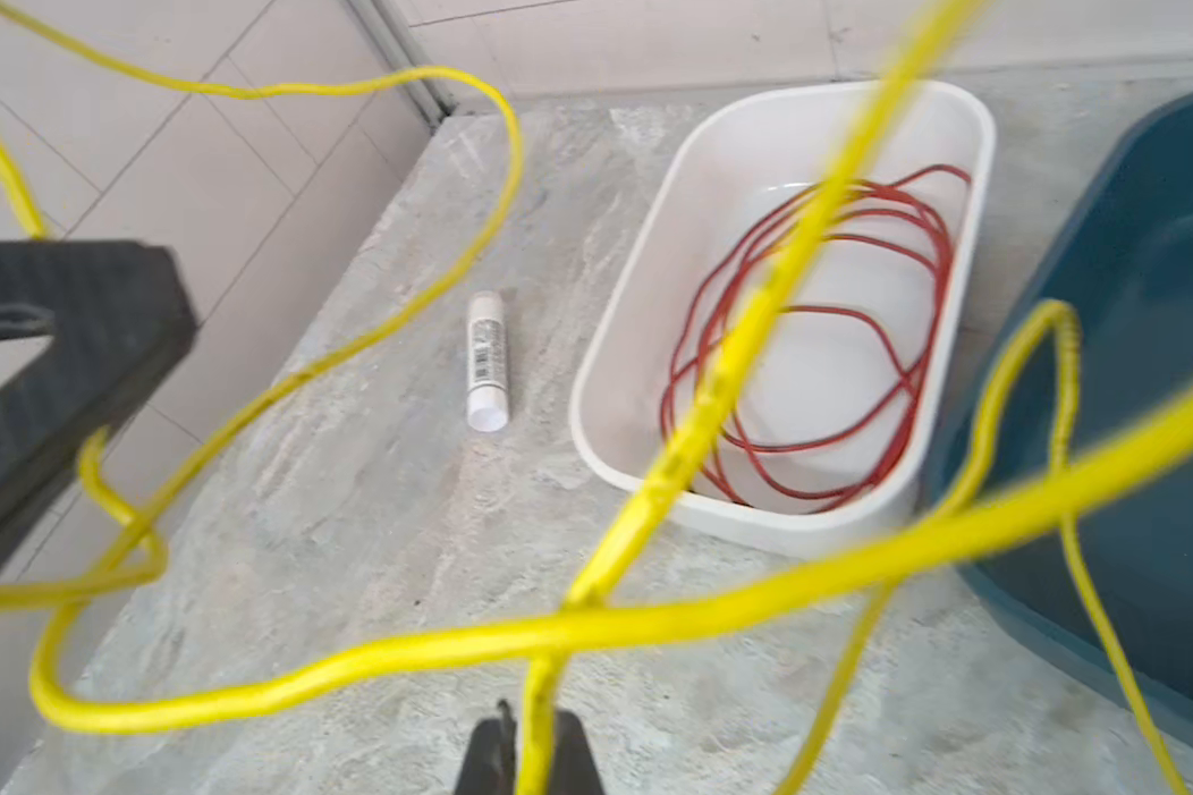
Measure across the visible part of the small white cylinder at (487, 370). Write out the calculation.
Real size ≈ 9.4 cm
Edge pixels: (487, 292), (487, 431)
Apparent size = 431 - 292 = 139 px
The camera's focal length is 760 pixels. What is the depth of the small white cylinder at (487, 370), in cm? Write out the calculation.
Distance from the camera = focal length * real size / apparent size = 760 * 9.4 / 139 = 51.4 cm
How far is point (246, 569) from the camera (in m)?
0.517
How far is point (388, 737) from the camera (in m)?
0.399
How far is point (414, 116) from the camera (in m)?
0.790
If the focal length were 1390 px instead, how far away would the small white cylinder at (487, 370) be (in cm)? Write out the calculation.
Distance from the camera = focal length * real size / apparent size = 1390 * 9.4 / 139 = 94.0 cm
